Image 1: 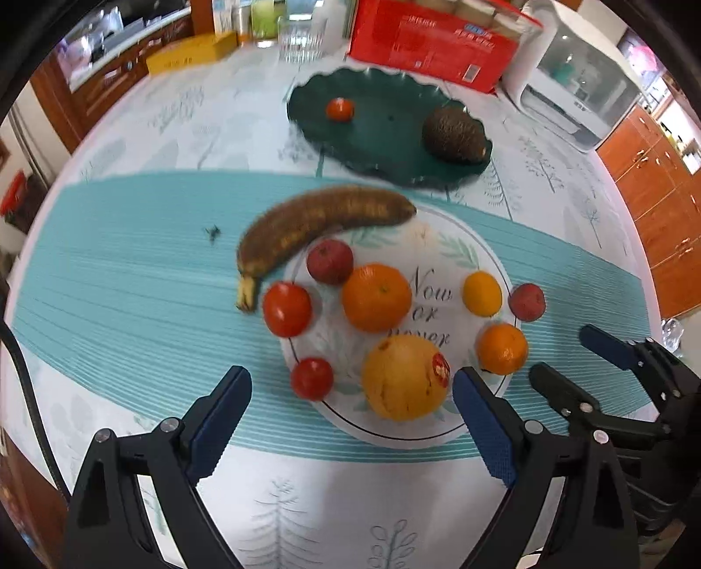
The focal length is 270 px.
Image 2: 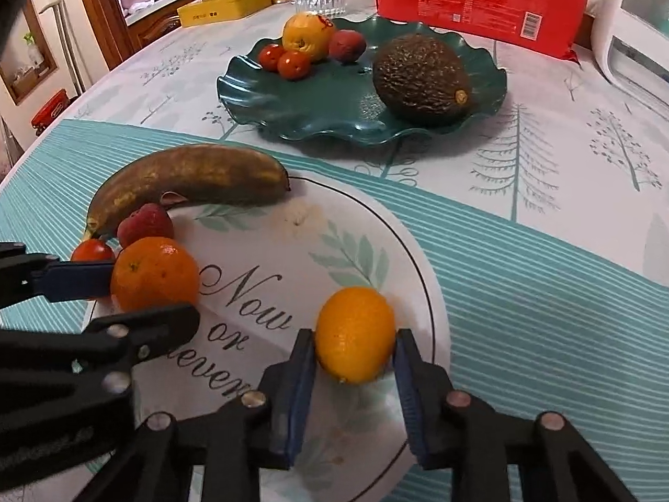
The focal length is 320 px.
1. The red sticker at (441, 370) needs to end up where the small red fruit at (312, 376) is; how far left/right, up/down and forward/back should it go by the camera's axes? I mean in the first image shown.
7 cm to the left, 1 cm down, 2 cm forward
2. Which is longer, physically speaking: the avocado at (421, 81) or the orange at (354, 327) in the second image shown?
the avocado
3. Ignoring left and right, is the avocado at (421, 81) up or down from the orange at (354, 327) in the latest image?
up
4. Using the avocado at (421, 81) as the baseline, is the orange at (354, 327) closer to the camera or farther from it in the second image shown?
closer
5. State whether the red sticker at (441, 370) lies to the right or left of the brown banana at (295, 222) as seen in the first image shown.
right
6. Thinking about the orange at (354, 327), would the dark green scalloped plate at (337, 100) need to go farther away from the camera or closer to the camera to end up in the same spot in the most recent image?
closer
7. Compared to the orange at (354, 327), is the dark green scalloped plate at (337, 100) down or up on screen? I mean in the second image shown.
up
